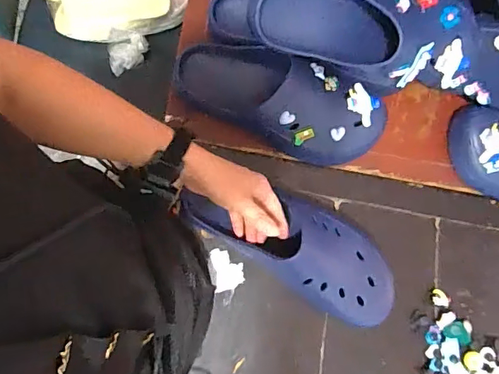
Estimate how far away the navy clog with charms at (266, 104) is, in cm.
61.2
